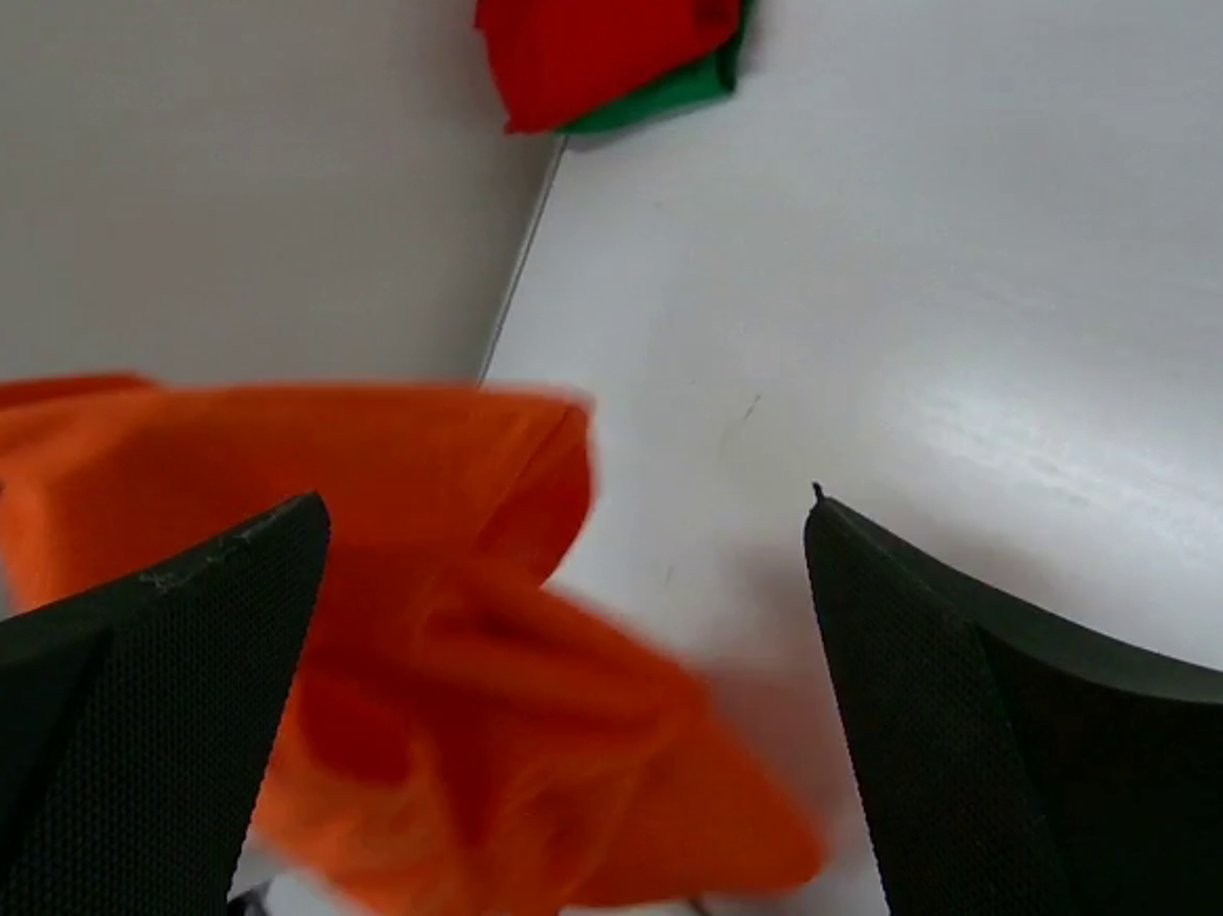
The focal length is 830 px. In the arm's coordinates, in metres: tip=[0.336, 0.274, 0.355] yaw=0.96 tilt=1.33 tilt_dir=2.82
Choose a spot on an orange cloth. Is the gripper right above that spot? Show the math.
Orange cloth: pixel (562, 732)
Spot straight below the gripper: (1168, 613)
Gap right in the picture ~ -0.083 m
Gap up in the picture ~ -0.044 m
Picture right, in the arm's axes = (cos(yaw), sin(yaw)) = (cos(0.96), sin(0.96)) = (0.574, 0.819)
Picture up, in the arm's axes = (-sin(yaw), cos(yaw)) = (-0.819, 0.574)
Move = gap right * picture right + gap up * picture up = -0.083 * (0.574, 0.819) + (-0.044) * (-0.819, 0.574) = (-0.012, -0.093) m
Goal = tip + move = (0.336, 0.274) + (-0.012, -0.093) = (0.324, 0.181) m
Length of the move = sqrt((-0.012)**2 + (-0.093)**2) = 0.094 m
Lined up (within 0.02 m)? 0.094 >= 0.02, so no
